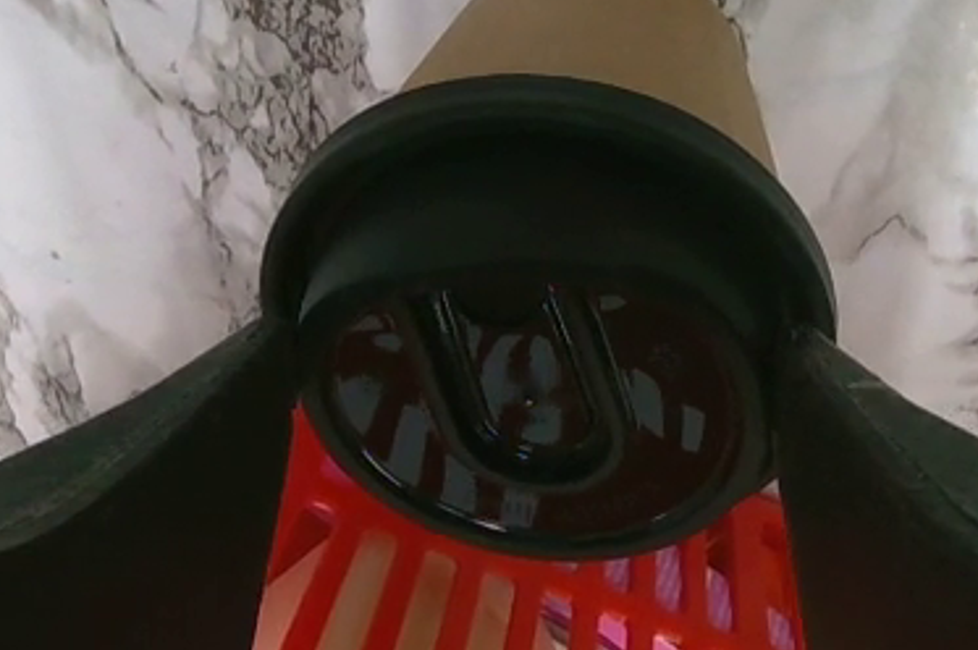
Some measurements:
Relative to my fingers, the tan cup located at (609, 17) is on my right.
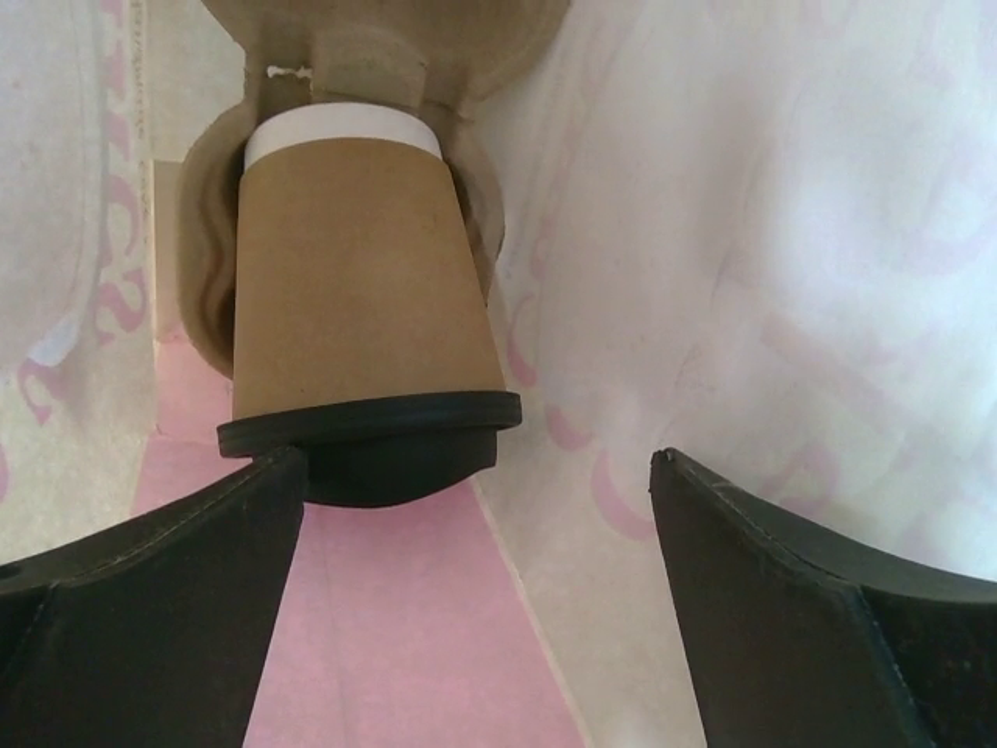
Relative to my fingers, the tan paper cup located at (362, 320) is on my left.
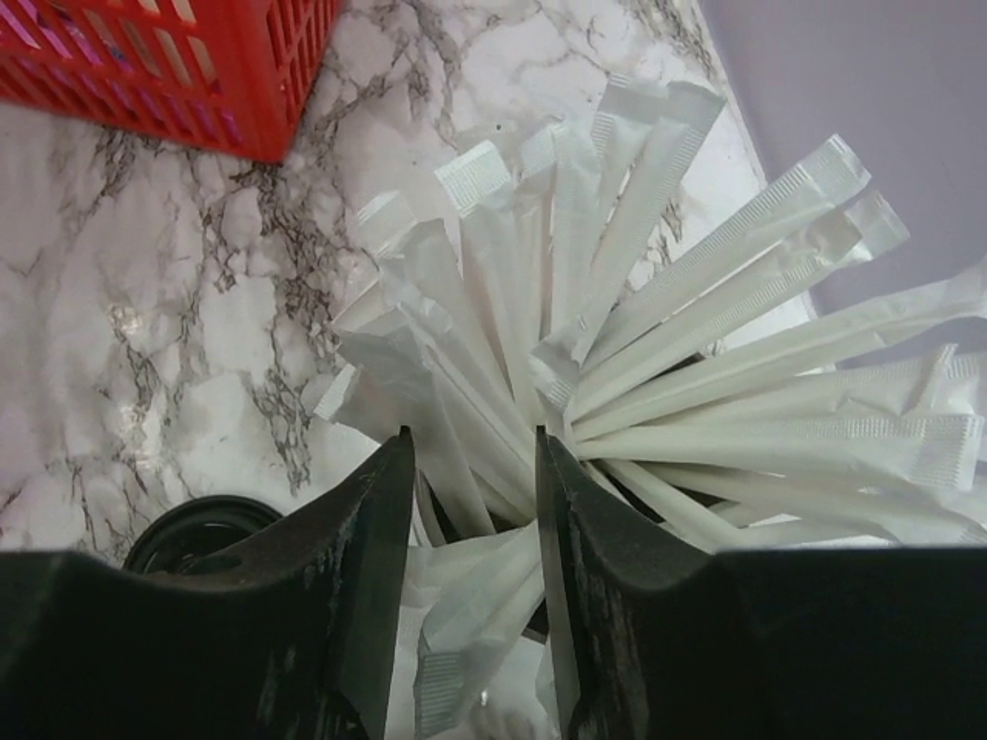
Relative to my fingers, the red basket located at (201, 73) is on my left.
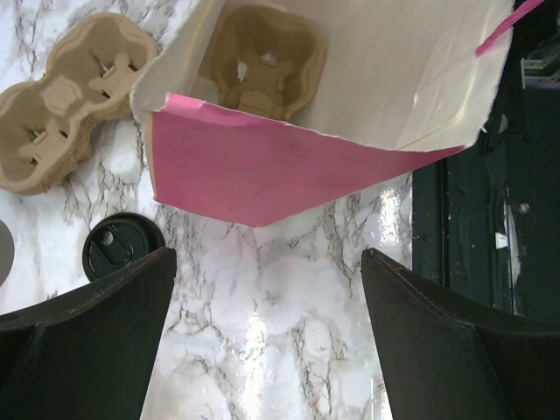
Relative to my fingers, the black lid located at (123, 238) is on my left.
